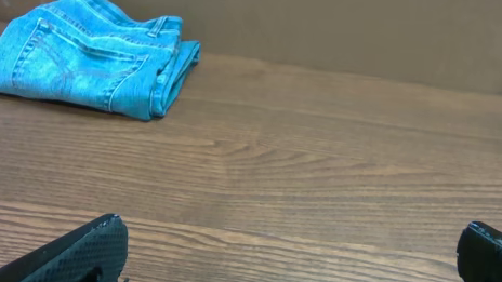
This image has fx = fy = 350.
is the light-blue garment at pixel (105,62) on the gripper's right side
No.
How far in the gripper's pointing direction does the light-blue garment lie beyond the fingertips (centimeters)? Number only.
35.4
